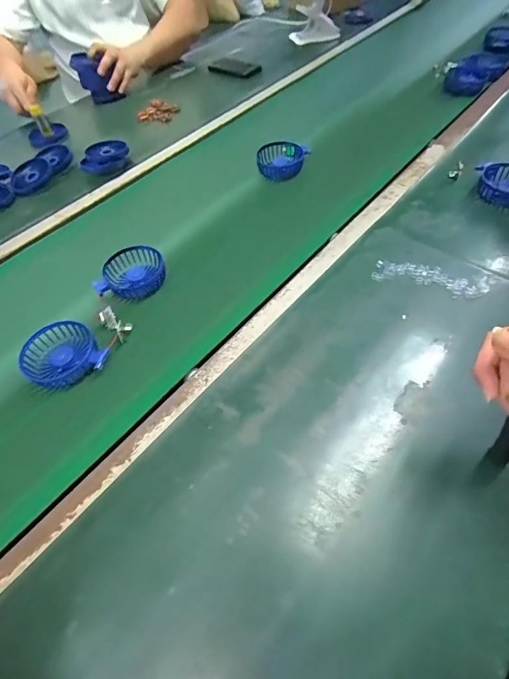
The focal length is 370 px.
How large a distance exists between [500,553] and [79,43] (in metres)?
1.406

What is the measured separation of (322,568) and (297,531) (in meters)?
0.036

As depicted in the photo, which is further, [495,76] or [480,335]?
[495,76]

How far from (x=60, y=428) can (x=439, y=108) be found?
1.048 m

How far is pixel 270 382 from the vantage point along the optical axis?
431mm

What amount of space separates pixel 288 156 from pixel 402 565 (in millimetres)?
684

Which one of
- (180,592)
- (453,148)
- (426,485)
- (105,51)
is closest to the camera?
(180,592)

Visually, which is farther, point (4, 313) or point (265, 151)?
point (265, 151)

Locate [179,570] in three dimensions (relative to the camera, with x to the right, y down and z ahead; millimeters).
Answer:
(-68, 210, 333)

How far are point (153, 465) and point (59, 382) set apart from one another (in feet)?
0.539

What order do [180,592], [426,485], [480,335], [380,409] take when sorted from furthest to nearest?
[480,335] → [380,409] → [426,485] → [180,592]

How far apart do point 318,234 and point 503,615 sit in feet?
4.324

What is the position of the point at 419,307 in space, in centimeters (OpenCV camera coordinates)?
(21.8, -4.2, 48.4)

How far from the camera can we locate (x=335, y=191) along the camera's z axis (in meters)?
1.269

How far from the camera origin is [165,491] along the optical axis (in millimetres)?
363

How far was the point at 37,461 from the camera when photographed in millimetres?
476

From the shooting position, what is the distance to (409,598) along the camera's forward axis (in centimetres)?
31.7

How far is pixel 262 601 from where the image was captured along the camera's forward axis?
32.2cm

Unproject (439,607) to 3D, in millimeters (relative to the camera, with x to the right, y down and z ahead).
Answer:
(157, 227, 311)

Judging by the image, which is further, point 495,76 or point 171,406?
point 495,76

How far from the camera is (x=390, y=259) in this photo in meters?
0.526

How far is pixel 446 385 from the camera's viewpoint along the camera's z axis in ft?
1.372

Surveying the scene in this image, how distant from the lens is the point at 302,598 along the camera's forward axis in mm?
323
